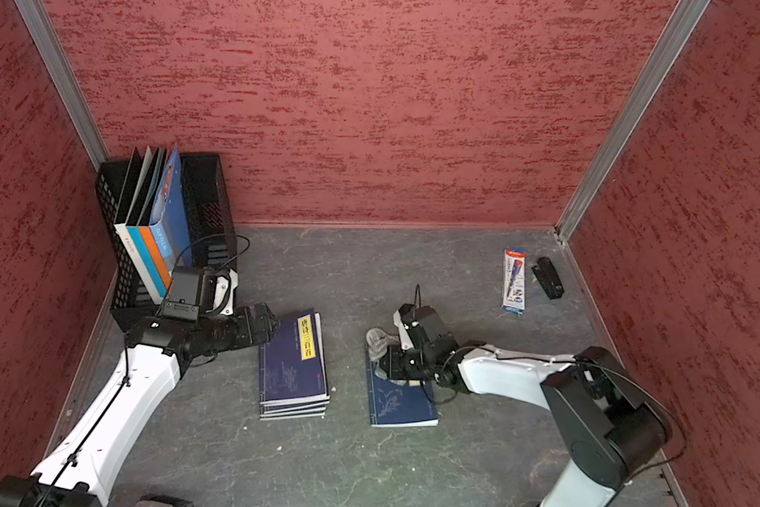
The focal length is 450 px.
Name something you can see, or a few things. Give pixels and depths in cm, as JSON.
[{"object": "white blue pen box", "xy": [513, 258], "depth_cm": 115.6}, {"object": "small black device", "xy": [544, 271], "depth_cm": 109.7}, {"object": "white teal upright book", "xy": [128, 226], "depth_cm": 80.3}, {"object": "blue orange upright folder", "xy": [171, 220], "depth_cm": 83.6}, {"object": "black mesh file basket", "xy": [214, 226], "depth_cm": 115.8}]
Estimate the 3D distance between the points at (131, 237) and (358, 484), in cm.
61.1
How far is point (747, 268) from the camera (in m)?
0.733
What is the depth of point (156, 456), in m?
0.854
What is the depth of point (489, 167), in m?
1.109
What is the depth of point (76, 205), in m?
0.974
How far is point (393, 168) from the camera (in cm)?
110.9
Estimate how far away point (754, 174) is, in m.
0.720
